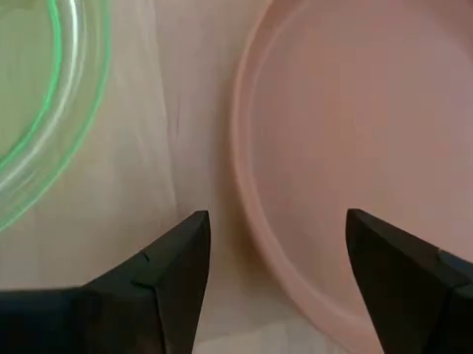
Getting the fingertips onto the mint green plate at (21, 49) requires moving 8.6 cm left, 5.9 cm up and 1.9 cm forward.
The lateral correction needed for the pink plate at (397, 102) is to the right.
In the wrist camera frame, the gripper points at the pink plate at (397, 102) by going up.
Projected onto the approach axis, the distance from the fingertips to the pink plate at (397, 102) comes to 5.8 cm.
